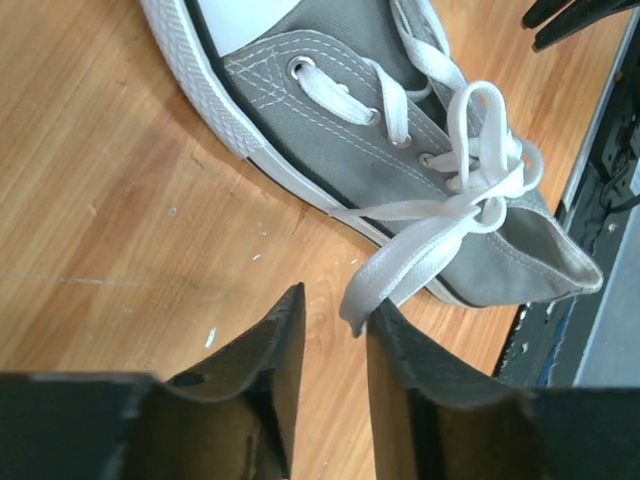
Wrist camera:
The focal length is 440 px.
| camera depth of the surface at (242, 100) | 14.9 cm |
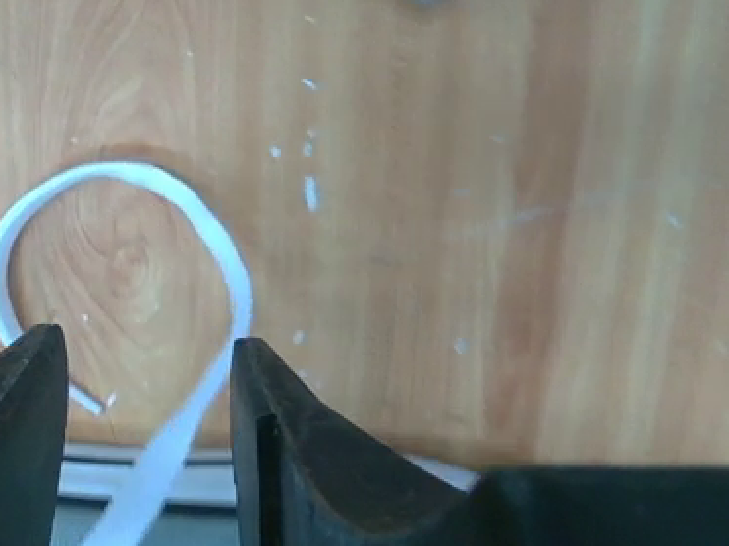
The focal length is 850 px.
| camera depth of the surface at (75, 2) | 18.8 cm |
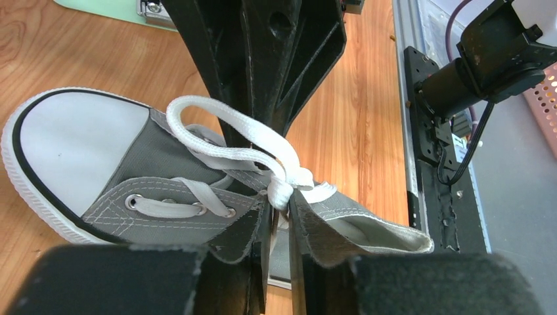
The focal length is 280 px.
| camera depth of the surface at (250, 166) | 15.3 cm |
